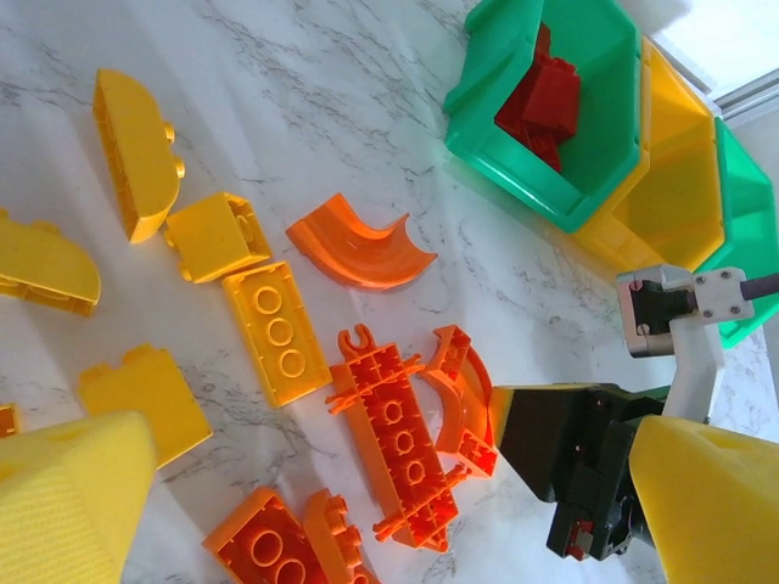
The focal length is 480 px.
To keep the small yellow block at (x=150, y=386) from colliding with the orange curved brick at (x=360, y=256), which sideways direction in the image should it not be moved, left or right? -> Right
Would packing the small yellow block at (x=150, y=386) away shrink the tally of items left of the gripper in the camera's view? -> Yes
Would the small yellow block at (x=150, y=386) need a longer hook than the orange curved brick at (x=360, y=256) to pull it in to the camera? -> No
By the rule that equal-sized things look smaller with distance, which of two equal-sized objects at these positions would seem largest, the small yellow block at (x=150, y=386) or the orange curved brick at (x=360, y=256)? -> The small yellow block
